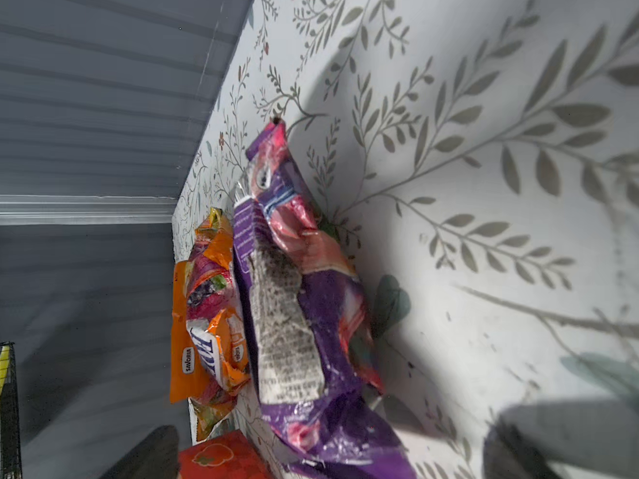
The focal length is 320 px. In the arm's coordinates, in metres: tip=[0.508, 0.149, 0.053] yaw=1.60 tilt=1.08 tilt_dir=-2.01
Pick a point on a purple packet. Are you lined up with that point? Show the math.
Purple packet: pixel (307, 321)
Spot straight below the gripper: (388, 419)
Error right in the picture: about -0.022 m
Error up in the picture: about 0.029 m
Picture right, in the arm's axes = (cos(yaw), sin(yaw)) = (cos(1.60), sin(1.60)) = (-0.029, 1.000)
Picture up, in the arm's axes = (-sin(yaw), cos(yaw)) = (-1.000, -0.029)
Move = error right * picture right + error up * picture up = -0.022 * (-0.029, 1.000) + 0.029 * (-1.000, -0.029) = (-0.028, -0.023) m
Target = tip + move = (0.508, 0.149) + (-0.028, -0.023) = (0.480, 0.126) m
Length of the move = sqrt((-0.028)^2 + (-0.023)^2) = 0.036 m
Lined up (within 0.02 m)? 0.036 >= 0.02, so no
